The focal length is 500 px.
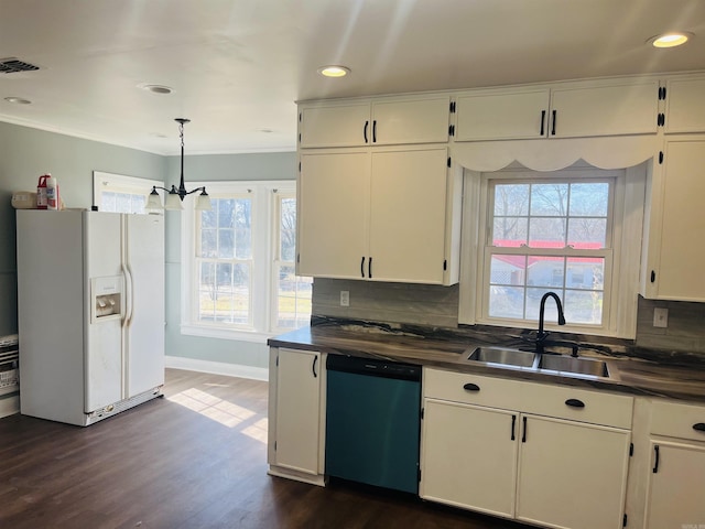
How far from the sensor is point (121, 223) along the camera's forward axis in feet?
13.7

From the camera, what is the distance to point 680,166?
2602mm

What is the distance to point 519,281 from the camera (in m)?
3.27

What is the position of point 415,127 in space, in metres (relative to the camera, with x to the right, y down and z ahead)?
(0.39, -0.84, 3.07)

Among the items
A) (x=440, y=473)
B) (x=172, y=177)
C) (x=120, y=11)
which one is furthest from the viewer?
(x=172, y=177)

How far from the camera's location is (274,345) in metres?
3.15

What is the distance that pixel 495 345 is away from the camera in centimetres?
319

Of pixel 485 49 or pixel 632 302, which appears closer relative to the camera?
pixel 485 49

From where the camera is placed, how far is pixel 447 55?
7.87 ft

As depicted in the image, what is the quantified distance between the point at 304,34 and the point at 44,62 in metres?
1.47

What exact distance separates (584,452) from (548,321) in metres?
0.89

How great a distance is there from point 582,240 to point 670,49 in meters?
1.20

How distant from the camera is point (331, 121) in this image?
10.7 ft

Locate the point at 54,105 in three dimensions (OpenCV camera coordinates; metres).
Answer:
(-2.12, -1.13, 3.59)

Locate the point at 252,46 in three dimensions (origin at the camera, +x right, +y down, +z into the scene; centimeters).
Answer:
(-46, -100, 232)

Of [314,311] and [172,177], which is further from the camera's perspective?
[172,177]

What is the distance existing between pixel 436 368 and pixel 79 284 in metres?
2.86

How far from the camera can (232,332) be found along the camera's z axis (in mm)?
5477

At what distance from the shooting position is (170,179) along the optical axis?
5727mm

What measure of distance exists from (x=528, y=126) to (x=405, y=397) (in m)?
1.68

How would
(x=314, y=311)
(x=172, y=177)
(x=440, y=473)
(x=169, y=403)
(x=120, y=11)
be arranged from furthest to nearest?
(x=172, y=177)
(x=169, y=403)
(x=314, y=311)
(x=440, y=473)
(x=120, y=11)

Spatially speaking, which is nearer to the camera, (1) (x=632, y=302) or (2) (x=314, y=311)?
(1) (x=632, y=302)

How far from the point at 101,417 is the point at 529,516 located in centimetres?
331
